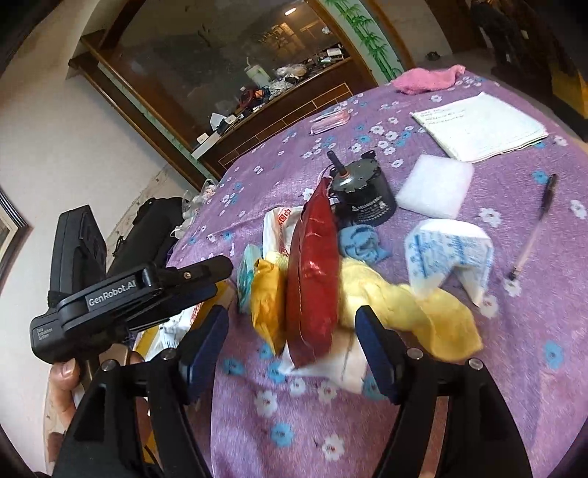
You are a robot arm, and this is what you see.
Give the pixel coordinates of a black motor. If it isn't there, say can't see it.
[362, 195]
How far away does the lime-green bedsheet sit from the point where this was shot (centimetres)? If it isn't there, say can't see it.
can't see it
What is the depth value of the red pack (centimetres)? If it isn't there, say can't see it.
16.0
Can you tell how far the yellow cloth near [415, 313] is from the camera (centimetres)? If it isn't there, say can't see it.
13.2
